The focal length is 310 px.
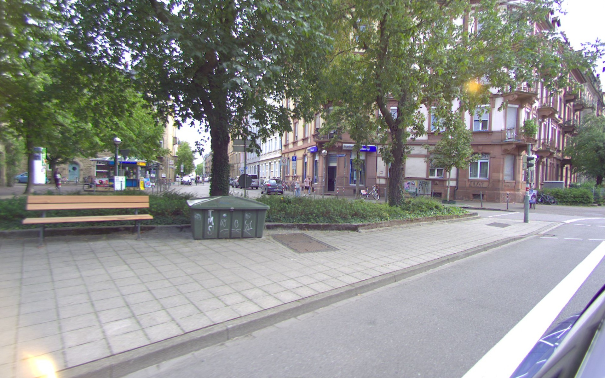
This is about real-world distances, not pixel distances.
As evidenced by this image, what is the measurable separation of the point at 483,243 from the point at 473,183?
1974 cm

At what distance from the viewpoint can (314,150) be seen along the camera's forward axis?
28.3 meters

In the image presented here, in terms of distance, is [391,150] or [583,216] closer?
[391,150]

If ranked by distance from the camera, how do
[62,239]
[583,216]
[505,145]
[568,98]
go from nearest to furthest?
[62,239] < [583,216] < [505,145] < [568,98]

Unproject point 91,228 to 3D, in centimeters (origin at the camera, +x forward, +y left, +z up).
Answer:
(649, 430, -85)

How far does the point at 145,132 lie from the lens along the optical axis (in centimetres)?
2461

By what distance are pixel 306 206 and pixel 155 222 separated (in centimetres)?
427

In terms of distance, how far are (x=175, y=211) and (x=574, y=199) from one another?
30652mm

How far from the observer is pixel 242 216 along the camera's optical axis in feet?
22.6

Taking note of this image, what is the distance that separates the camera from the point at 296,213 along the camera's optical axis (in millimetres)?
8750

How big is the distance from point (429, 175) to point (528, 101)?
30.5ft

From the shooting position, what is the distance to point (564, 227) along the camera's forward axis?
11.9 meters

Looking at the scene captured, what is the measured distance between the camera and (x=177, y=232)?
23.5 ft

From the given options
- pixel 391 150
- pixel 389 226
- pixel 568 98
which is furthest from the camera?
pixel 568 98

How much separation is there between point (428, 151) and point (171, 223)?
23574 mm

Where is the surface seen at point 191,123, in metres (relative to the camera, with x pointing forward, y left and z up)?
(8.90, 3.05, 1.70)

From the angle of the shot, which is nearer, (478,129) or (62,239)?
(62,239)

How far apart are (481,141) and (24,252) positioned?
27.7 m

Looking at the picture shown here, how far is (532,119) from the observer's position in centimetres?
2371

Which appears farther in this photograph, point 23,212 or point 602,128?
point 602,128

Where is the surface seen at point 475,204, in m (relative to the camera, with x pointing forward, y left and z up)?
(21.11, -11.94, -1.23)

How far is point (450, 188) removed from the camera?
84.8ft

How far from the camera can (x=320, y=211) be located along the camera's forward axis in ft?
28.3
